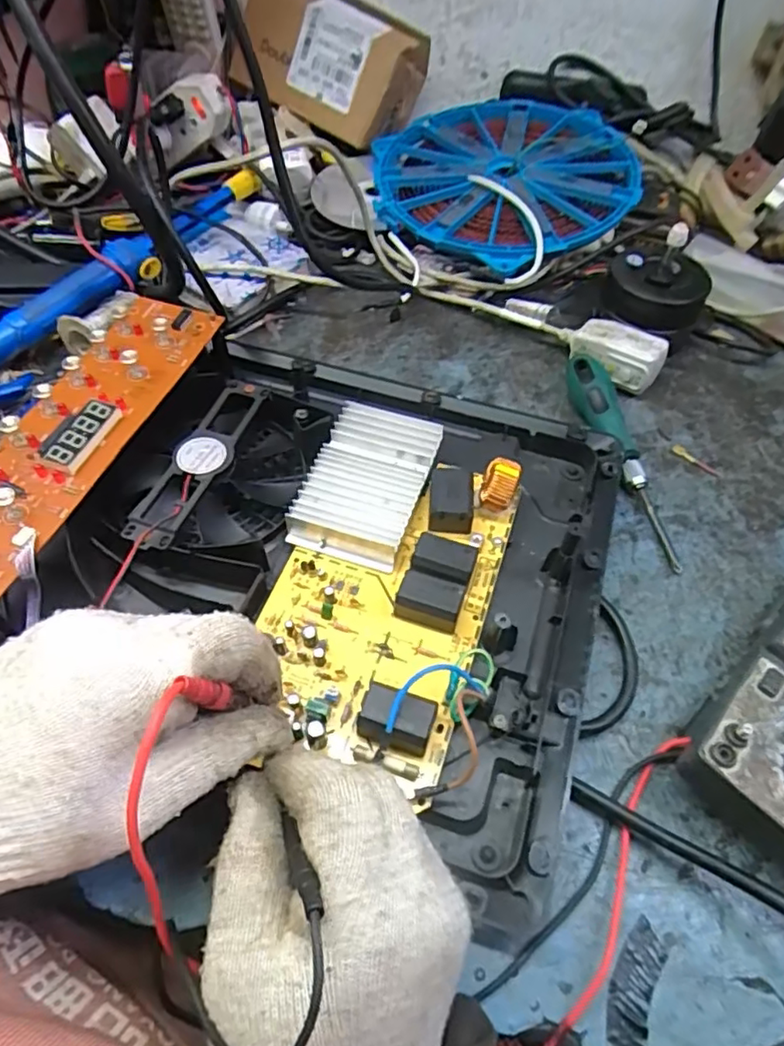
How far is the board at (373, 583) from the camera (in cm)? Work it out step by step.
Edges: (436, 422), (343, 760)
Physical size across the view ≈ 20.1 cm
Apparent size = sqrt((436 - 343)^2 + (760 - 422)^2) = 351 px
Focal length ≈ 620 px
Depth = focal length * physical size / apparent size = 620 * 20.1 / 351 = 35.5 cm
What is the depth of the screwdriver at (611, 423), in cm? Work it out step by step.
Edges: (571, 354), (681, 571)
Physical size across the view ≈ 17.3 cm
Apparent size = sqrt((681 - 571)^2 + (571 - 354)^2) = 243 px
Depth = focal length * physical size / apparent size = 620 * 17.3 / 243 = 44.1 cm
